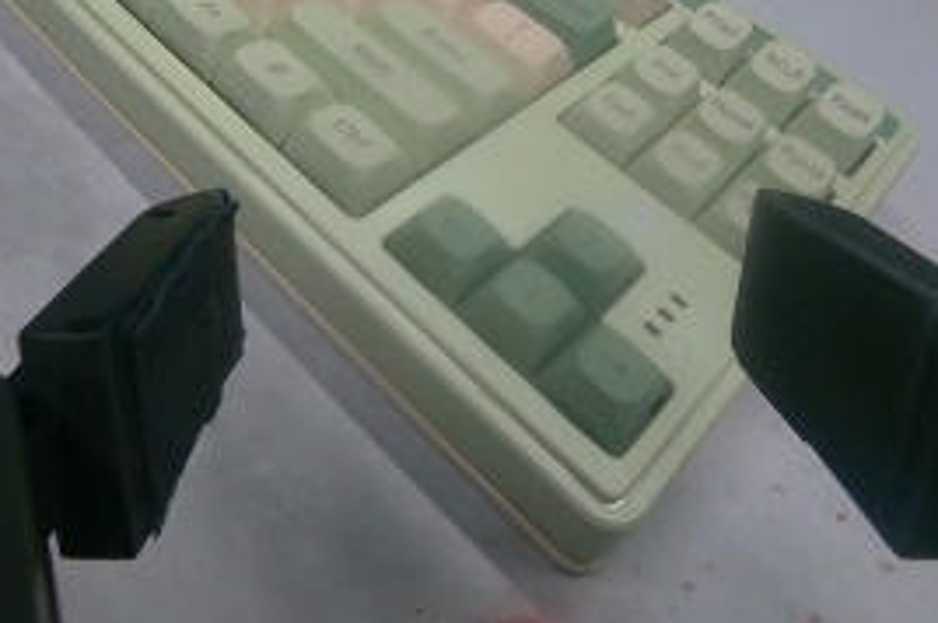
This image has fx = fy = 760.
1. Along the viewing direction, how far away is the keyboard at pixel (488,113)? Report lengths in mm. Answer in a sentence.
Relative to the camera, the keyboard at pixel (488,113) sits at a depth of 168mm.
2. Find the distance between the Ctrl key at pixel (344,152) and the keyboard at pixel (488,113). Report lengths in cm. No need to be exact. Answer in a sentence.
The real-world distance between the Ctrl key at pixel (344,152) and the keyboard at pixel (488,113) is approximately 4cm.
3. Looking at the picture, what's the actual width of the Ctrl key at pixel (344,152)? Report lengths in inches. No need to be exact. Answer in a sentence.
The Ctrl key at pixel (344,152) is roughly 1in across.
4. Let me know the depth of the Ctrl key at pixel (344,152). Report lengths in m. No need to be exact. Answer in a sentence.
Along the camera's viewing axis, the Ctrl key at pixel (344,152) is 0.15m out.
